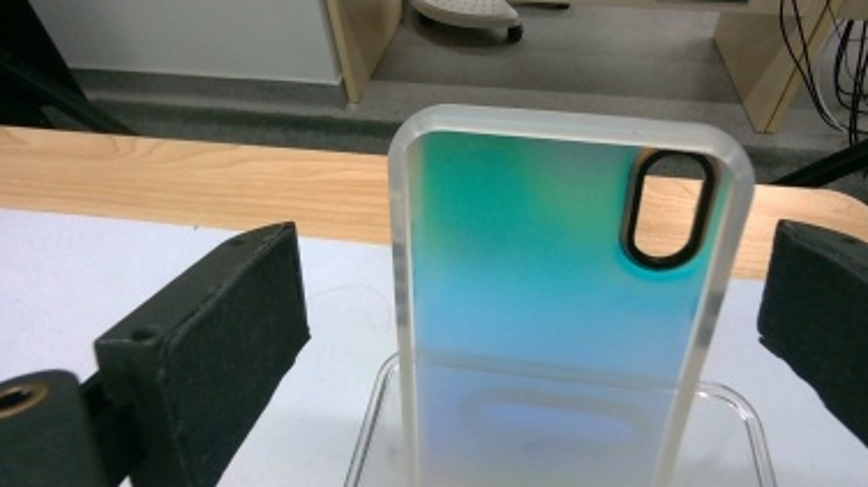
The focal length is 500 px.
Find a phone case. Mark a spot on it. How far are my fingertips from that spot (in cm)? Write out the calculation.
Where the fingertips would meet: at (527, 238), depth: about 11.2 cm
Phone case: at (555, 324), depth: about 12.5 cm
Ahead = object depth - fingertip depth = 12.5 - 11.2 = 1.3 cm
Right of the fingertips: about 0.8 cm
Down from the fingertips: about 2.2 cm
Total distance = sqrt(ahead^2 + right^2 + down^2) = sqrt(1.3^2 + 0.8^2 + 2.2^2) = 2.7 cm
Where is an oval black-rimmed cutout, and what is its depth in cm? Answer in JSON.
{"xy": [654, 261], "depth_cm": 11.4}
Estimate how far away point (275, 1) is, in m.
1.265
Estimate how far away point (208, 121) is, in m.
1.431
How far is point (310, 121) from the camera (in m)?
1.439
